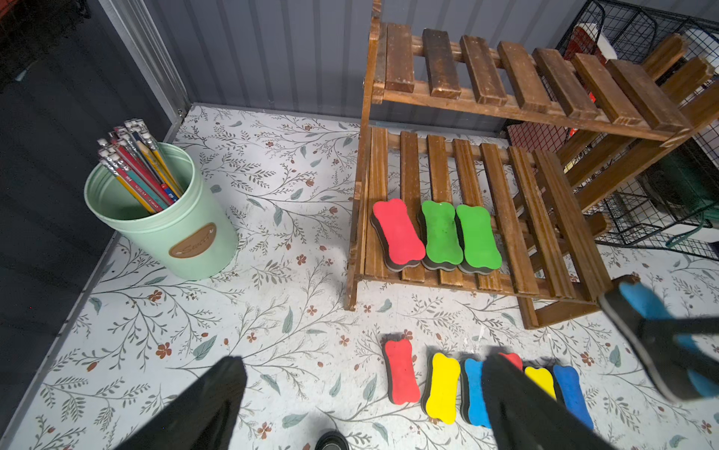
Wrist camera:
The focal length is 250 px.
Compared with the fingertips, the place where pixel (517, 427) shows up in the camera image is lower.
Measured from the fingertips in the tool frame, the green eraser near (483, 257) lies 12 cm to the right, 5 cm down and 15 cm forward.
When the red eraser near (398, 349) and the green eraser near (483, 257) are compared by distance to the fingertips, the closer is the green eraser.
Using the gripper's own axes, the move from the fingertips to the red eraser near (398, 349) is 5 cm to the right, 21 cm down and 17 cm forward.
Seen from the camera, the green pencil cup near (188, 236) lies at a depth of 30 cm.
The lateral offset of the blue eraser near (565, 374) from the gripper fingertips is 28 cm to the right.
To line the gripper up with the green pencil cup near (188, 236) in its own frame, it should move 20 cm to the left and 6 cm down.
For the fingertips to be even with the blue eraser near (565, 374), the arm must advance 16 cm.
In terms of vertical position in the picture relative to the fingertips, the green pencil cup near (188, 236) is further up.
